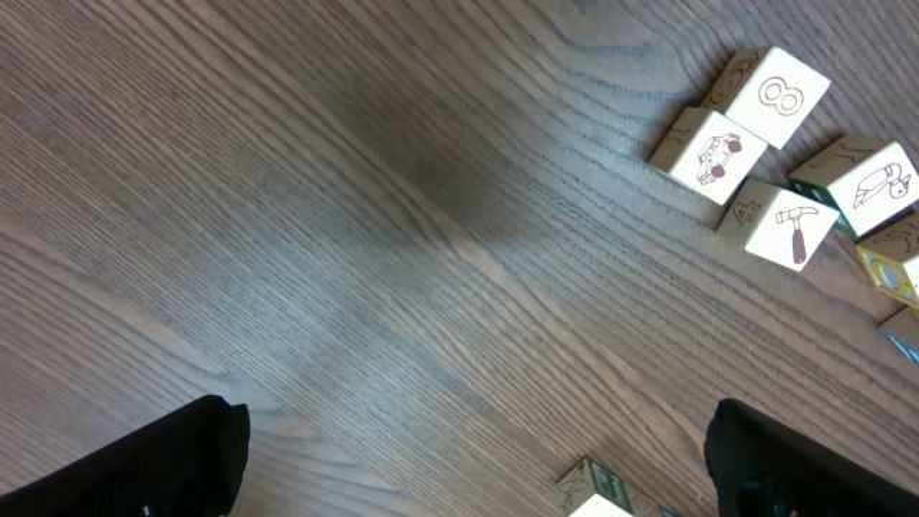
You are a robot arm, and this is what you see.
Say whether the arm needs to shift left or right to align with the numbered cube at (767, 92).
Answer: right
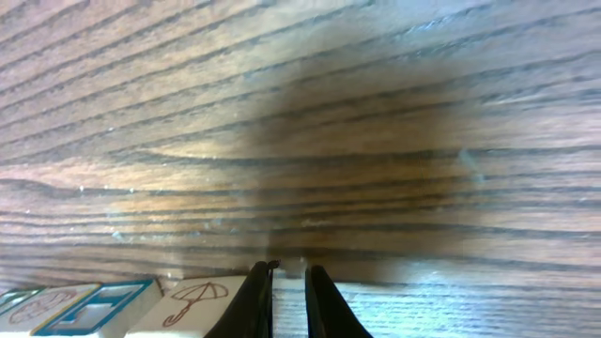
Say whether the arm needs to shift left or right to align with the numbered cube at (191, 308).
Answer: left
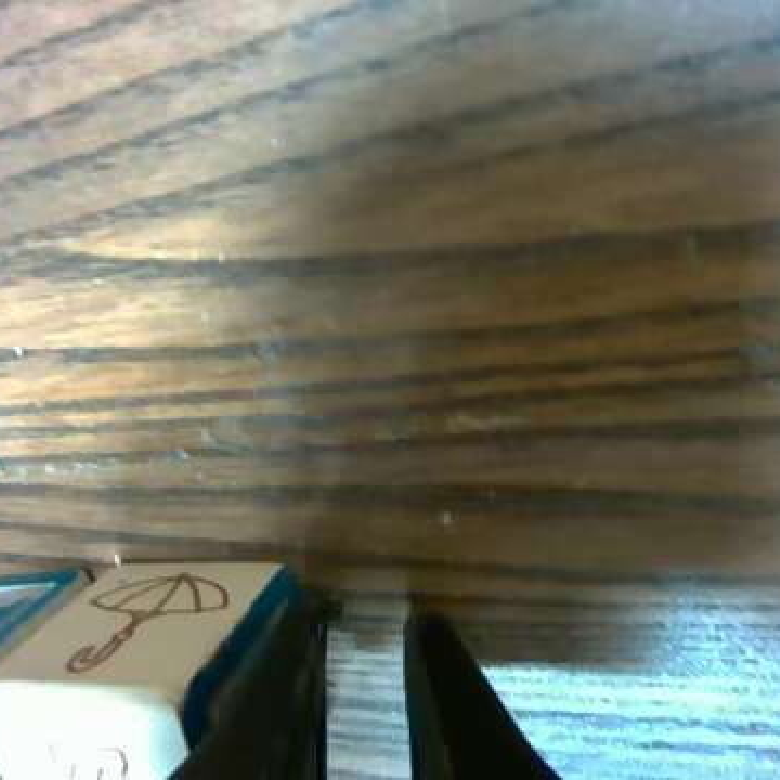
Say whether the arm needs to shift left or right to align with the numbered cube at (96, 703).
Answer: left
